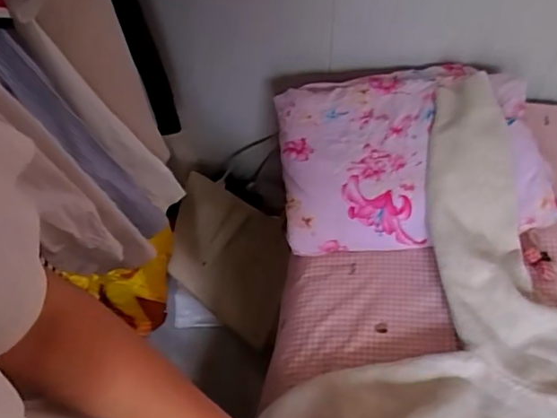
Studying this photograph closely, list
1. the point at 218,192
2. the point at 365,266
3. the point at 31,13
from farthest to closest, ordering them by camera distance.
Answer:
1. the point at 218,192
2. the point at 365,266
3. the point at 31,13

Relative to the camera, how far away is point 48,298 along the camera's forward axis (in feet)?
1.122

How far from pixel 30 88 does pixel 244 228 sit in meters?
0.703

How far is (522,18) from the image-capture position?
0.808 metres

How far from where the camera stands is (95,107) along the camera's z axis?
602mm

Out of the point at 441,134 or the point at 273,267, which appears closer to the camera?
the point at 441,134

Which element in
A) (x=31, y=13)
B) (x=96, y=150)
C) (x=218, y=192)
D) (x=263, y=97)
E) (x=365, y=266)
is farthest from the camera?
(x=218, y=192)

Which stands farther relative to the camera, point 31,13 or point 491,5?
point 491,5

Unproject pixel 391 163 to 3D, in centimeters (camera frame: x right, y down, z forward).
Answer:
(17.4, -7.0, 78.9)

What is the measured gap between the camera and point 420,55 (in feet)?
3.015

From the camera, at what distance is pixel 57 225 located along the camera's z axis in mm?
567

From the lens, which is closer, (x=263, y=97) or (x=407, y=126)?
(x=407, y=126)

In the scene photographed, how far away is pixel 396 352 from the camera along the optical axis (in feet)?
2.292

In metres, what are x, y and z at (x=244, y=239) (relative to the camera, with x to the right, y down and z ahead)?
(-0.080, 0.070, 1.192)

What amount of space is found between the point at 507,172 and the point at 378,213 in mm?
201

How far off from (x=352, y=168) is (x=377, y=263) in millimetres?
151

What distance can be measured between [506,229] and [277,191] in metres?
0.660

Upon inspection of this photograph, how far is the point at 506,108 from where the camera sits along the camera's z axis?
80.1 centimetres

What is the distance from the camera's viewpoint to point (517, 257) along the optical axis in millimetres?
740

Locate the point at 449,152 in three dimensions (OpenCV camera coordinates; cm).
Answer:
(26.0, -8.5, 78.0)

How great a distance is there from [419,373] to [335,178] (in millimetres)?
303

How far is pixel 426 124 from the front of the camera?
0.808m
